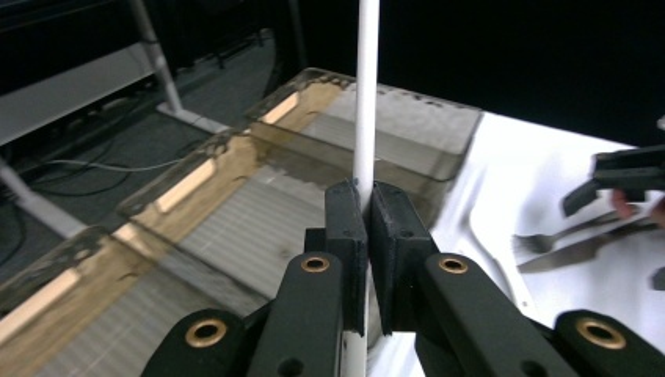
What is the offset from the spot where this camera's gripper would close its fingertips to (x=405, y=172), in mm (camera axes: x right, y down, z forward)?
(63, -24, 228)

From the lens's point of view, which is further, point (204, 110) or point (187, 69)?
point (187, 69)

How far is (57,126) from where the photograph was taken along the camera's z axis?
64.15 inches

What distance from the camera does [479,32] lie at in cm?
85.7

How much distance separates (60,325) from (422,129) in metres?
0.460

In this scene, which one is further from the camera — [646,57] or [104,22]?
[104,22]

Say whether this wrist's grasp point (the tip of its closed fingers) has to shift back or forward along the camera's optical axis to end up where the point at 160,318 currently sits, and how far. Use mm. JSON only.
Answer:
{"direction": "forward", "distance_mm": 198}

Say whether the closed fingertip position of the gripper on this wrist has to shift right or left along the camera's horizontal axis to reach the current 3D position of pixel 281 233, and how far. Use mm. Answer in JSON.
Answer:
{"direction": "left", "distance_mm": 67}

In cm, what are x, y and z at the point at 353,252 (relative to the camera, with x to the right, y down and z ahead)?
(0.5, 1.4, 7.7)

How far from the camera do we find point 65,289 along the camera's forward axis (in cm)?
29.6

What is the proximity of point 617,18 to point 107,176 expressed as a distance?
5.754 feet

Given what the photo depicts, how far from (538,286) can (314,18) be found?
1233 millimetres

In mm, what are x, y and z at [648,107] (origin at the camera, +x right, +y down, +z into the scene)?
(689, -177, 738)

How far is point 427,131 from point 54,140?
1885 mm

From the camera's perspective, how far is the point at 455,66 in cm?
93.5

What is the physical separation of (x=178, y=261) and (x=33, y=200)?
151.5cm

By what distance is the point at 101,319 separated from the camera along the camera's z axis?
311 millimetres

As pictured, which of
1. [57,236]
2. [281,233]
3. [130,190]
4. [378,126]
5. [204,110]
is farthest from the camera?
[204,110]

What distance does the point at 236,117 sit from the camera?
175.6 centimetres

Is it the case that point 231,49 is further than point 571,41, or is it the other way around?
point 231,49

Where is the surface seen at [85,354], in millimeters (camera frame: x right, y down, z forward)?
(-212, 142, 290)

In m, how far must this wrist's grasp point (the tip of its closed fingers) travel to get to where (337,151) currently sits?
0.261

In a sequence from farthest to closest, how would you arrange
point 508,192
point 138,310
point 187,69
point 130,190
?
point 187,69, point 130,190, point 508,192, point 138,310

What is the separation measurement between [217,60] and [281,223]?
214.2 cm

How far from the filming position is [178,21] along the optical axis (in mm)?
1948

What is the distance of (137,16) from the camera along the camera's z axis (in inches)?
53.99

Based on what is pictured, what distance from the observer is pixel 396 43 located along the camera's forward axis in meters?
0.995
